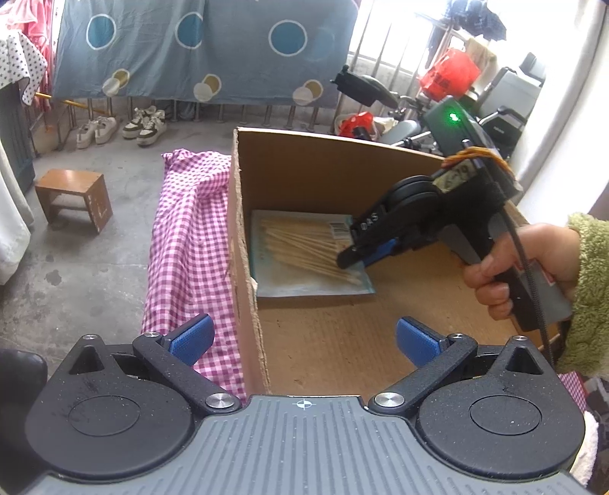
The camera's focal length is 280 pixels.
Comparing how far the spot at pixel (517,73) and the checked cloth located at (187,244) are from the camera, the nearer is the checked cloth located at (187,244).
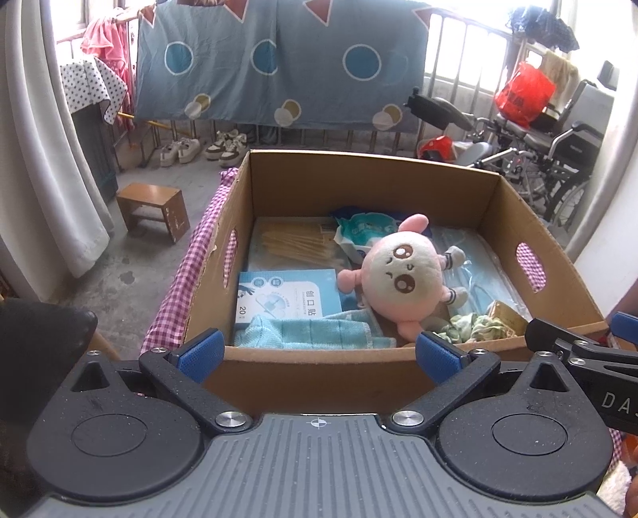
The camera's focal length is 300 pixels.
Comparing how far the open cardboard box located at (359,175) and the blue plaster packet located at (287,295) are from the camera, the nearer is the blue plaster packet.
